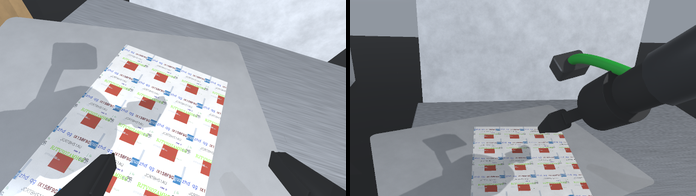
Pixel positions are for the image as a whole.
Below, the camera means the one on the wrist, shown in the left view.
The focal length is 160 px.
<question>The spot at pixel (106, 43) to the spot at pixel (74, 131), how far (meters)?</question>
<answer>Around 0.176 m.</answer>
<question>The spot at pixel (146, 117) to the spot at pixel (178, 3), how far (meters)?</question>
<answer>Around 0.497 m.</answer>
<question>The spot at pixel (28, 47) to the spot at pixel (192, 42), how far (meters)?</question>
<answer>Around 0.303 m.</answer>
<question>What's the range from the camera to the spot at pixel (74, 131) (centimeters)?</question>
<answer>Around 21.0 cm.</answer>
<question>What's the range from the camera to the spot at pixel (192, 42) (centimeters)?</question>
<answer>Around 34.6 cm.</answer>
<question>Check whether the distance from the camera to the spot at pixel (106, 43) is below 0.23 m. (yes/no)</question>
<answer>No.</answer>
